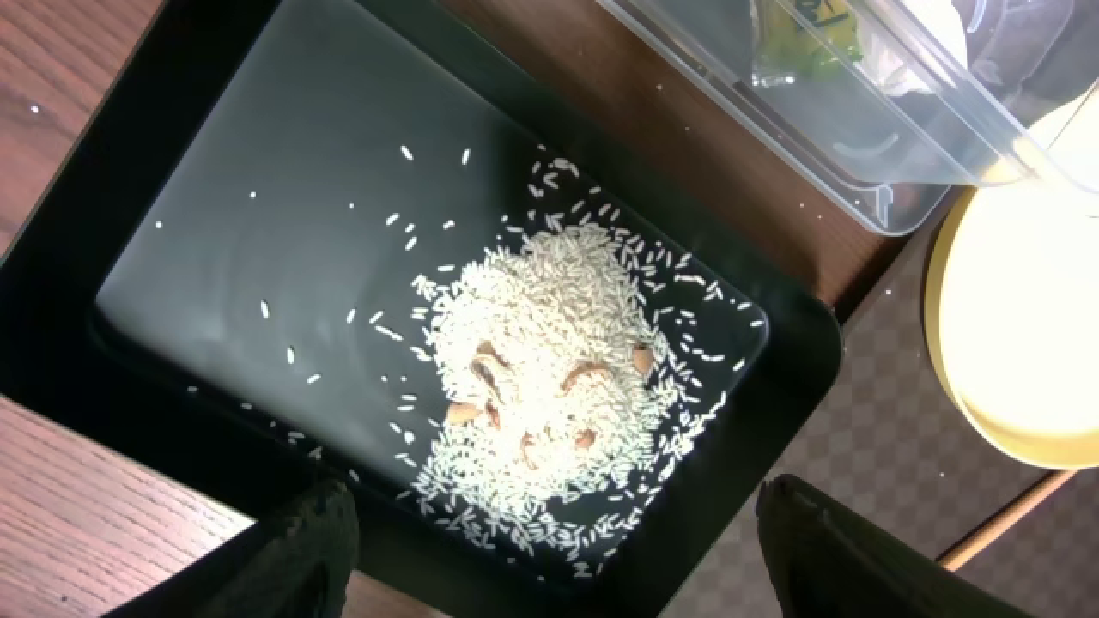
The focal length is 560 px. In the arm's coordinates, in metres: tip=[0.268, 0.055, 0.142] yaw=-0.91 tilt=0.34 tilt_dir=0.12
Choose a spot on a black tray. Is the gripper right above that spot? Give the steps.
Black tray: pixel (150, 256)
Where the gripper would land: (490, 332)
Offset right in the image ≈ -0.131 m
Offset up in the image ≈ 0.032 m
Image right, in the arm's axes = (cos(yaw), sin(yaw)) = (cos(-0.91), sin(-0.91)) = (0.614, -0.790)
Image up, in the arm's axes = (-sin(yaw), cos(yaw)) = (0.790, 0.614)
Move = offset right · image right + offset up · image up = -0.131 · (0.614, -0.790) + 0.032 · (0.790, 0.614) = (-0.055, 0.123) m
Target = tip + move = (0.268, 0.055) + (-0.055, 0.123) = (0.213, 0.178) m
Length of the move = √((-0.055)² + 0.123²) = 0.135 m
Lined up (within 0.02 m)? 0.135 ≥ 0.02, so no
